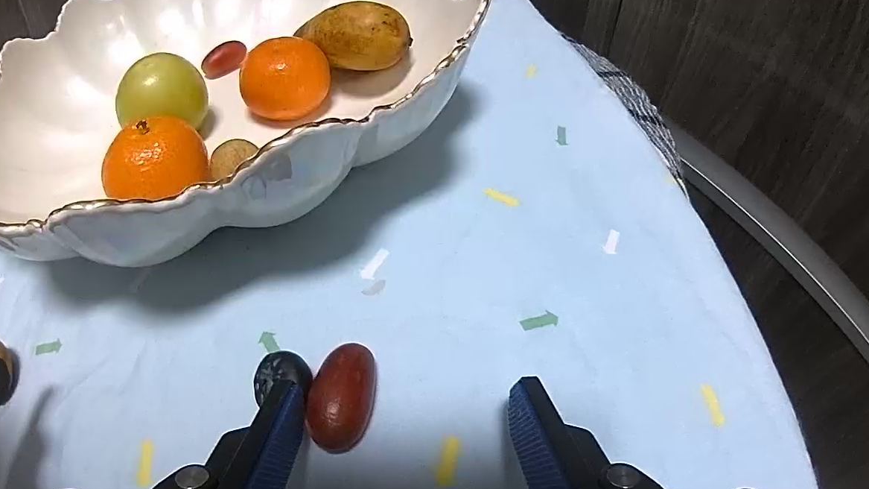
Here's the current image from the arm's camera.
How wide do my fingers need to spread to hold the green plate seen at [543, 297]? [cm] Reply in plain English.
I'd need a view that shows the green plate, and this one doesn't.
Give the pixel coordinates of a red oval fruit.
[341, 396]
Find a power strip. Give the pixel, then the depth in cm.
I don't see a power strip.
